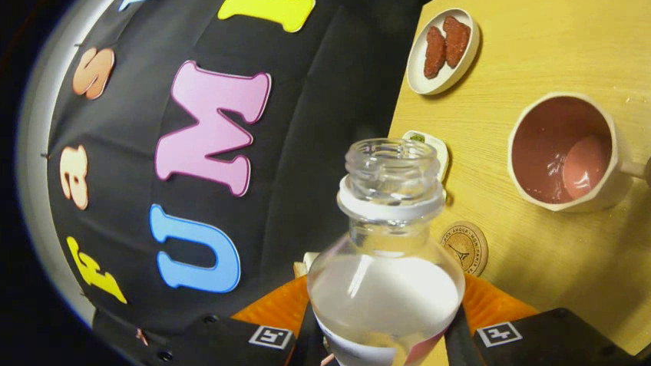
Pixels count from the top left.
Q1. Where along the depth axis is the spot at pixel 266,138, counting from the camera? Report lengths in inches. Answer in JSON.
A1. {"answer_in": 25.9}

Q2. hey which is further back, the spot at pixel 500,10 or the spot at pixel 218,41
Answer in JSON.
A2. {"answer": "spot at pixel 218,41"}

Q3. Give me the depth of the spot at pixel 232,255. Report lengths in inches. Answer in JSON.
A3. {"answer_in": 27.6}

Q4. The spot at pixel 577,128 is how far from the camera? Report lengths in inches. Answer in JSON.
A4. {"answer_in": 4.9}

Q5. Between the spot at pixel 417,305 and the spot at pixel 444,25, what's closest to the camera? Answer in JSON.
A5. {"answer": "spot at pixel 417,305"}

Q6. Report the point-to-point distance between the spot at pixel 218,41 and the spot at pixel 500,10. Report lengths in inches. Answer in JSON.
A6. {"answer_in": 28.2}

